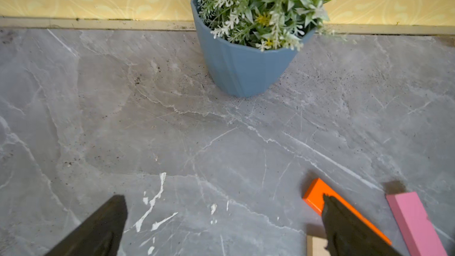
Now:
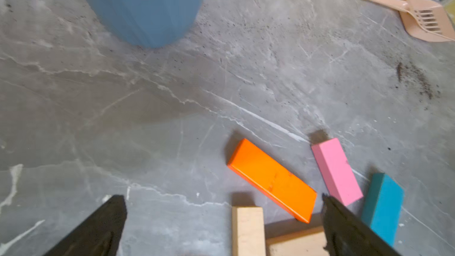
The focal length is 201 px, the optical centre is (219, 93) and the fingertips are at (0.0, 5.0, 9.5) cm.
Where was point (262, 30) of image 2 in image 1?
[335, 81]
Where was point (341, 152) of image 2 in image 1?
[421, 207]
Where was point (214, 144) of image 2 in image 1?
[291, 179]
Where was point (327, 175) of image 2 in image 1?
[404, 227]
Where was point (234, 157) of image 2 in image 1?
[309, 193]
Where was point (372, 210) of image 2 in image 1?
out of view
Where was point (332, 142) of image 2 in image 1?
[409, 195]
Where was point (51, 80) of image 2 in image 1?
[180, 118]
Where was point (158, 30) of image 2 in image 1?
[253, 87]
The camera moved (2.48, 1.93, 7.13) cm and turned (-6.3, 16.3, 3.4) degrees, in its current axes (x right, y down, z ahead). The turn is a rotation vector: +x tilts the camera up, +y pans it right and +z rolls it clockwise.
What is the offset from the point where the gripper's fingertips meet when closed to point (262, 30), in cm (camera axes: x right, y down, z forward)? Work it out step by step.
Match in image 1: (335, 81)
Lens distortion: small, but non-square pixels can throw off triangulation
Depth by eye ≈ 27.4 cm
Right of the camera ≈ 5.9 cm
Down from the camera ≈ -8.0 cm
From the fingertips = (right, down, depth) - fingertips = (5.9, -8.0, 27.4) - (0.0, 5.0, 9.5) = (5.9, -13.0, 17.9) cm
If I closed now, would that point be between the fingertips? no
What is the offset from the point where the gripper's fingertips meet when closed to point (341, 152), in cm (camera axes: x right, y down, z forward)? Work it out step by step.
Match in image 1: (421, 207)
Lens distortion: small
With the camera's turn undone = (421, 207) rotated by (6.3, -16.3, -3.4) degrees = (328, 153)
Parallax in x = 328 - 341 = -13 px
Pixels from centre = 328 - 219 = 109 px
Depth = (focal length · move right - pixels from centre · move ahead) / parallax = (201 · 2.48 - 109 · 7.13) / (-13) = (498.48 - 777.17) / (-13) = -278.69 / (-13) = 21.4 cm
Right of the camera ≈ 13.0 cm
Down from the camera ≈ 5.9 cm
From the fingertips = (right, down, depth) - fingertips = (13.0, 5.9, 21.4) - (0.0, 5.0, 9.5) = (13.0, 0.9, 11.9) cm
If I closed now, would that point be between the fingertips? no
